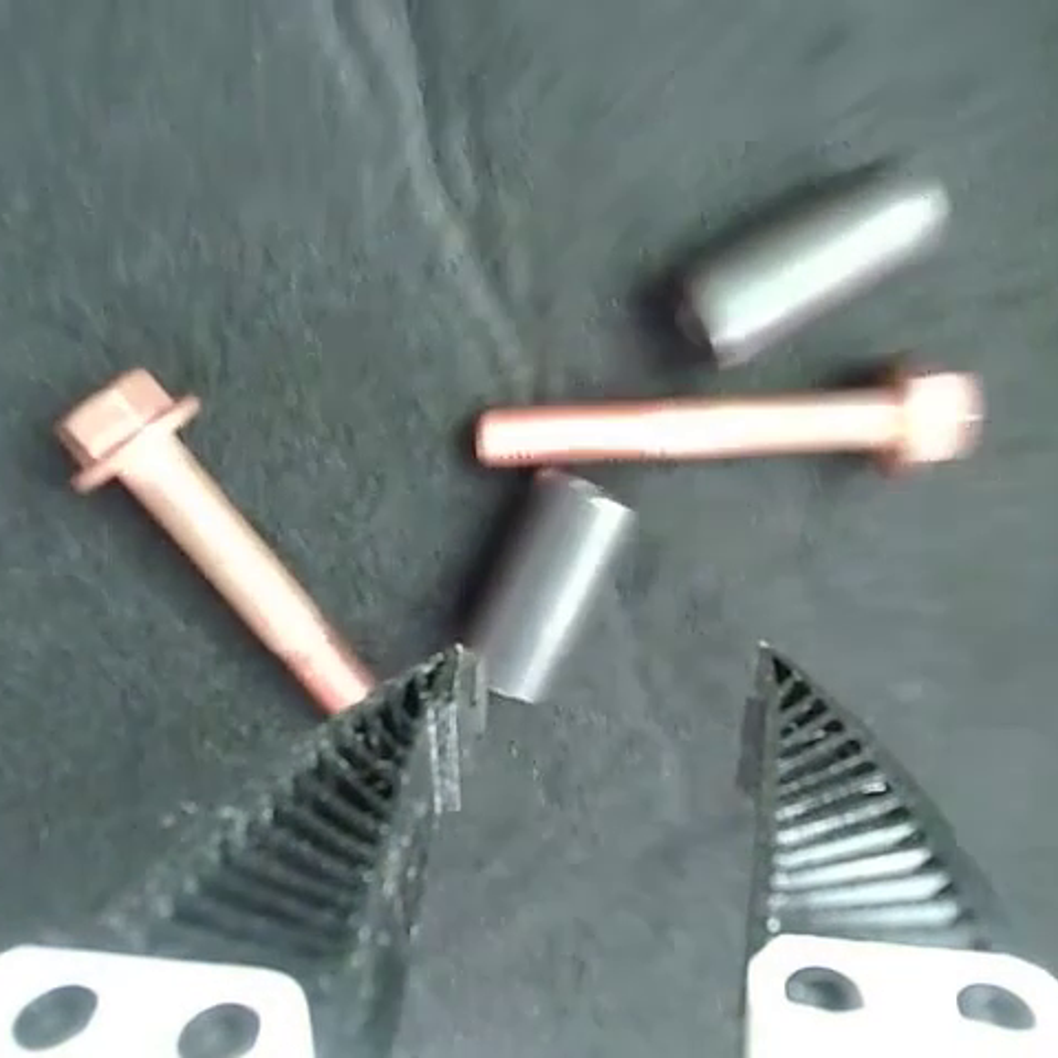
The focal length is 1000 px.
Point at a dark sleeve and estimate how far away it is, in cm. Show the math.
Position in the image: (552, 585)
Endpoints: (494, 693), (592, 483)
Size in the image = √((592 - 494)² + (693 - 483)²) = 232 px
Actual size ≈ 4.2 cm
Distance from the camera = focal length · actual size / size in the image = 1000 · 4.2 / 232 = 18.1 cm
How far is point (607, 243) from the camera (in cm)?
18.6
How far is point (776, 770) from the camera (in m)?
0.102
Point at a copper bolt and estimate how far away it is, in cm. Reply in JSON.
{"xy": [212, 536], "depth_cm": 16.6}
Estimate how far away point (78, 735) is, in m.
0.181
